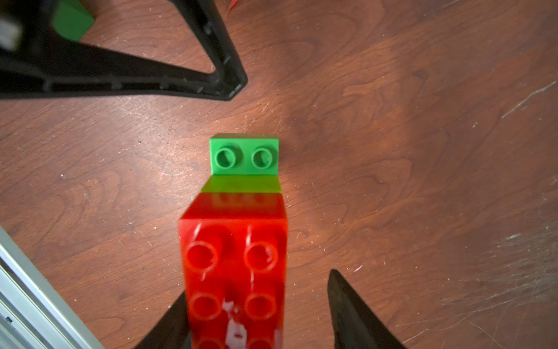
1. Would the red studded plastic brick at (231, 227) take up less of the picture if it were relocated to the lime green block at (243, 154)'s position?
yes
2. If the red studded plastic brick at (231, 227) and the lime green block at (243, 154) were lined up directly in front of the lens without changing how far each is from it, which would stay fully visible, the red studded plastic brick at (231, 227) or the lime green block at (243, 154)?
the red studded plastic brick
